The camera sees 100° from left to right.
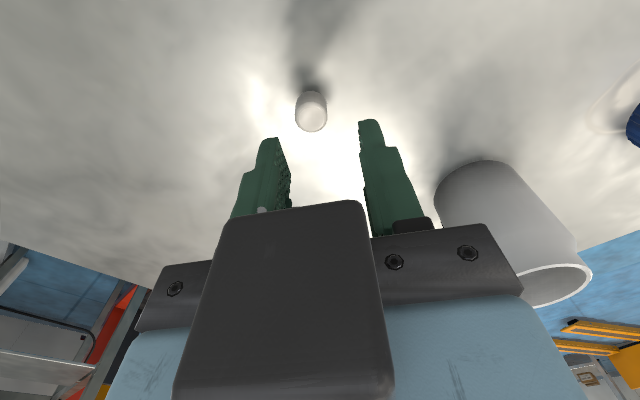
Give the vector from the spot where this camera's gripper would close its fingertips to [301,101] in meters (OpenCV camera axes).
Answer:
(-0.013, -0.035, 0.018)

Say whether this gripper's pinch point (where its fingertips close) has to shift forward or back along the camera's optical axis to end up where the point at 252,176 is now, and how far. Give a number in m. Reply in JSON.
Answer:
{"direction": "back", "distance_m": 0.031}

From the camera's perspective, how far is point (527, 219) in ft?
0.579

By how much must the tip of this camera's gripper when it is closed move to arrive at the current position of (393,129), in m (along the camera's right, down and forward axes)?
(0.055, -0.025, 0.050)

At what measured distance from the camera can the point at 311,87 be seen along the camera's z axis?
0.183 meters

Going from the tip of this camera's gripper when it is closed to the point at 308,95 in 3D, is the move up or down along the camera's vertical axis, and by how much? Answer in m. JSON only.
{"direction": "up", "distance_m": 0.040}

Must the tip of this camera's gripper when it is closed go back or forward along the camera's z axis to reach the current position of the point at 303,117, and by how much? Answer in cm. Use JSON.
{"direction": "forward", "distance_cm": 1.9}

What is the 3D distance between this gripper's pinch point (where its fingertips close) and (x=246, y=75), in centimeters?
7.5

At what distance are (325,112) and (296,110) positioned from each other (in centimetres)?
1.9

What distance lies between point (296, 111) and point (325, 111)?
0.061 ft

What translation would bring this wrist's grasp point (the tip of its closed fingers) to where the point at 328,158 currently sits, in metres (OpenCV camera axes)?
(0.006, -0.005, 0.068)

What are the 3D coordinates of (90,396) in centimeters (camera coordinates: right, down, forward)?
(-72.6, 62.1, 84.9)

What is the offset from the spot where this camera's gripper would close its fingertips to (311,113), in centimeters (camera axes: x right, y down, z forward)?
(-0.7, -2.7, 1.7)

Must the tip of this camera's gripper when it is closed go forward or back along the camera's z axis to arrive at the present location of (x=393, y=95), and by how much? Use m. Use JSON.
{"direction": "forward", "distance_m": 0.032}

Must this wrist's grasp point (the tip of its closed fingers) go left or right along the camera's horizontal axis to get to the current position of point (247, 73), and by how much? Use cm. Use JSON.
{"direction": "left", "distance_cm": 4.9}

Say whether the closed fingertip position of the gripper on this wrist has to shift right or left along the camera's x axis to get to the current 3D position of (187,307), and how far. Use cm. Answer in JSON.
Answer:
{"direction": "left", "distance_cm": 3.6}

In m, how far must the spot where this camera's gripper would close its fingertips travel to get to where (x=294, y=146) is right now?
0.064

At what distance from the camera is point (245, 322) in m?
0.042

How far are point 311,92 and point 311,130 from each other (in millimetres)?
25

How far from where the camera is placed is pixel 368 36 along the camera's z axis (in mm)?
163
